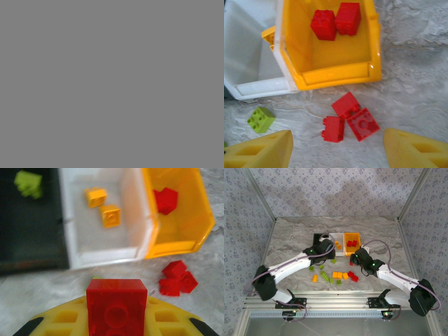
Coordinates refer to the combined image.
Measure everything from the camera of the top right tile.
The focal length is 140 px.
true width of the single green lego seen at <261, 119>: 3.5 cm
the single green lego seen at <261, 119> depth (from camera): 22.2 cm
